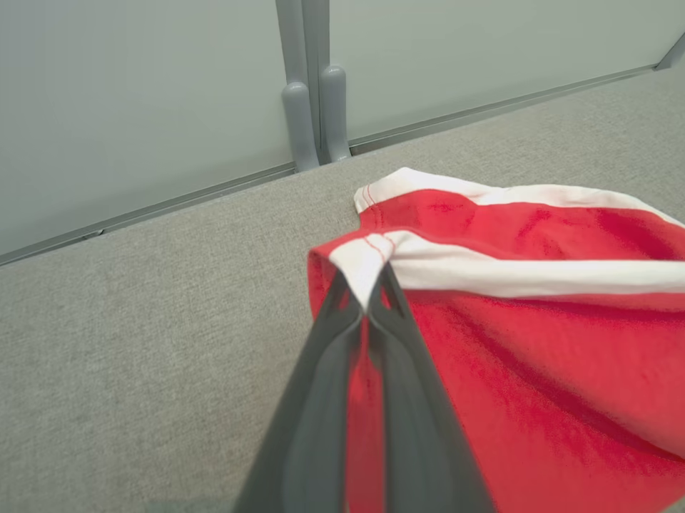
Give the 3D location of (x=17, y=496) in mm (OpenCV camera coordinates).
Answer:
(-153, 113, 161)

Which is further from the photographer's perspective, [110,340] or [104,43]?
[104,43]

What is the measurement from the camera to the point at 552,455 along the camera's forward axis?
0.511 feet

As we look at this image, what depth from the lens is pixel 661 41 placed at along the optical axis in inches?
28.08

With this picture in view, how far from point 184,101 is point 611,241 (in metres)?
0.490

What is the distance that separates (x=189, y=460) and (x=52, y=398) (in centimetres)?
8.3

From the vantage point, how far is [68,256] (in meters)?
0.236

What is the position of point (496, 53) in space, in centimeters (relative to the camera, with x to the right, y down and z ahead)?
(27.4, -36.2, 58.5)

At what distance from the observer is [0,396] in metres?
0.183

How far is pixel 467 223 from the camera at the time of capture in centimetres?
24.4

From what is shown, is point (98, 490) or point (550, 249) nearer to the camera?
point (98, 490)

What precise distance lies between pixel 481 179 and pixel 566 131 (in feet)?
0.393

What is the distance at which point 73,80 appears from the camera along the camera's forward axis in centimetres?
37.9

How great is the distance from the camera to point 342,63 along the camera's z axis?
500 mm

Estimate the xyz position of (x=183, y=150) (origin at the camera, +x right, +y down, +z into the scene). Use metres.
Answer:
(-0.233, -0.157, 0.510)

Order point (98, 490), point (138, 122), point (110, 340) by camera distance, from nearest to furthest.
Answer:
point (98, 490), point (110, 340), point (138, 122)

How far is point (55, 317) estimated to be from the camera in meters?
0.208

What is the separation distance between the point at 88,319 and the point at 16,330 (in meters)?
0.044

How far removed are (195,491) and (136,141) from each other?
458mm

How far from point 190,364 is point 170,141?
0.405 m

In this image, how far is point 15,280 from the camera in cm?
22.6

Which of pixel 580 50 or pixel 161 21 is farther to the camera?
pixel 580 50

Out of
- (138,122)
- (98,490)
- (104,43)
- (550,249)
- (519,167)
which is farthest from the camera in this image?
(138,122)
